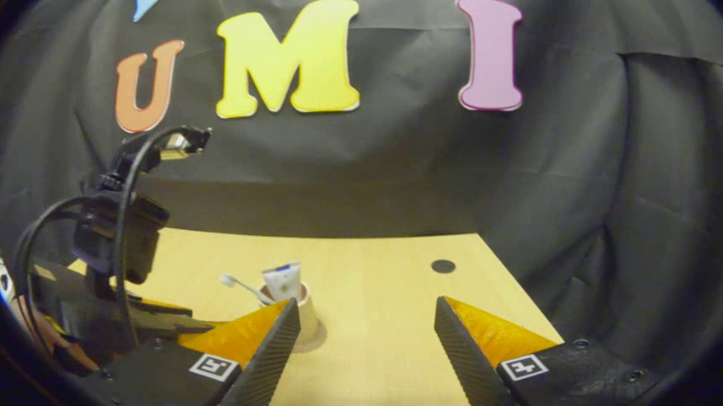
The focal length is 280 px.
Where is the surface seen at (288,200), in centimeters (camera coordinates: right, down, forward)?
(-17.1, -0.4, 61.3)

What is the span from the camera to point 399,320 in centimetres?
39.6

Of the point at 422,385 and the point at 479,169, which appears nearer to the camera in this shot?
the point at 422,385

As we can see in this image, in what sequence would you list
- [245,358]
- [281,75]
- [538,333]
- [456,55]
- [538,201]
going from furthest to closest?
[538,201] > [281,75] > [456,55] > [538,333] > [245,358]

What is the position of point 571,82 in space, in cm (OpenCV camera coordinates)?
(50.2, -32.0, 43.4)

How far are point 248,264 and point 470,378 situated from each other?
541 mm

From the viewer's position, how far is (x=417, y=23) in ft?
1.463

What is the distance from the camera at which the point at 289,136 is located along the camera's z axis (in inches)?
22.05

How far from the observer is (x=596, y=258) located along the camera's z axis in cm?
56.3

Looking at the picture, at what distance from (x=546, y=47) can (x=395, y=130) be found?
44.1 cm

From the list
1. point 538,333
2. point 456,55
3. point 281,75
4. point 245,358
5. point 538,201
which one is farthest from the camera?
point 538,201

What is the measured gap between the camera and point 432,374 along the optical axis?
286mm

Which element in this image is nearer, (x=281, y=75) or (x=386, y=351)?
(x=386, y=351)

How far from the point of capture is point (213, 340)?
0.093 meters

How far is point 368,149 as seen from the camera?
555 mm

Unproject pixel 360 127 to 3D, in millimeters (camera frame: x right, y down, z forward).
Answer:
(-2, -177, 542)

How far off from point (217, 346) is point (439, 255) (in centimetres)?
54.4

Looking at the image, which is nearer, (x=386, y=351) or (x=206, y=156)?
(x=386, y=351)

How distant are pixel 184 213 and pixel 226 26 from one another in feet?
1.885

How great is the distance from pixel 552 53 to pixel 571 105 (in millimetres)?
151

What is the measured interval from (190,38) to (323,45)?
39.5 centimetres

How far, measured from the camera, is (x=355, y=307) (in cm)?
42.8

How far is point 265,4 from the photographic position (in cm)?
44.8
